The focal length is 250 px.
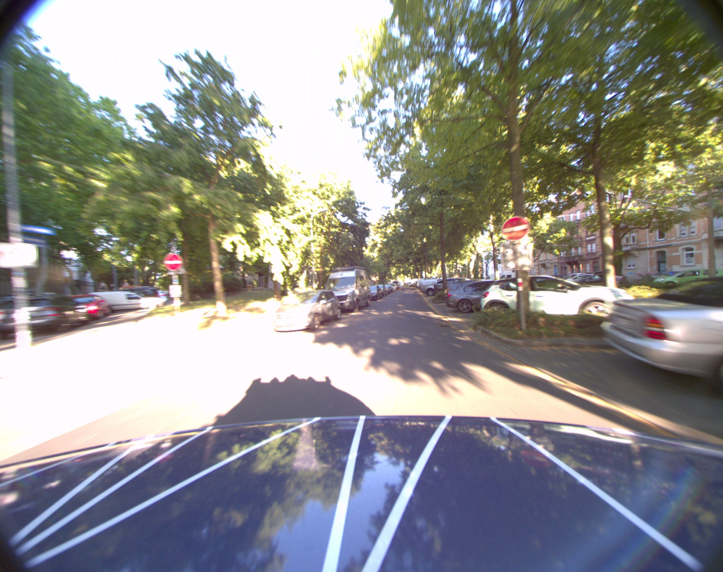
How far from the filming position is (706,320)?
305 centimetres

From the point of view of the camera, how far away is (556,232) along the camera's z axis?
4328 cm

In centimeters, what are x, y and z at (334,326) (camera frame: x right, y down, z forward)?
(-120, 158, 1069)

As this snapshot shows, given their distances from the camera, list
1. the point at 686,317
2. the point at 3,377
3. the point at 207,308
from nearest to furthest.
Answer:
the point at 686,317, the point at 3,377, the point at 207,308

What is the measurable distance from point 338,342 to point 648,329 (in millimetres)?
6269

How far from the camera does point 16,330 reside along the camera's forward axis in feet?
29.7

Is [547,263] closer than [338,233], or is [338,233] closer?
[338,233]

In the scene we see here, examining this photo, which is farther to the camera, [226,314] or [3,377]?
[226,314]

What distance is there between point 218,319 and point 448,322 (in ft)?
32.8

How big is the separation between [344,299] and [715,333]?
12.0 meters

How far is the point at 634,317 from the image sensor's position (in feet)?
11.5

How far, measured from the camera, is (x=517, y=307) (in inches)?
257

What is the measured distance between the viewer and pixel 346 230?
21.5 metres

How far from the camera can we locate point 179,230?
1531cm

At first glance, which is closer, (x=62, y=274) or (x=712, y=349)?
(x=712, y=349)

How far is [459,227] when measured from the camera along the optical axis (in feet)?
70.2

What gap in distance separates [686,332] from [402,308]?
542 inches

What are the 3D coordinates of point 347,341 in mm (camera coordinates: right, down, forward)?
(-465, 1582, 7595)

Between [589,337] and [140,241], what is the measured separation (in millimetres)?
18536

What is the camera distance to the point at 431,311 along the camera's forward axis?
14.5 m

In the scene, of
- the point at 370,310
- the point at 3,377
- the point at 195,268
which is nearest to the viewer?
the point at 3,377

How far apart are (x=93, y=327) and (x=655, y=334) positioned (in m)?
17.9

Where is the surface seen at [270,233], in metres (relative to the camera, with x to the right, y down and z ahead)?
(-4.61, -2.77, 12.68)
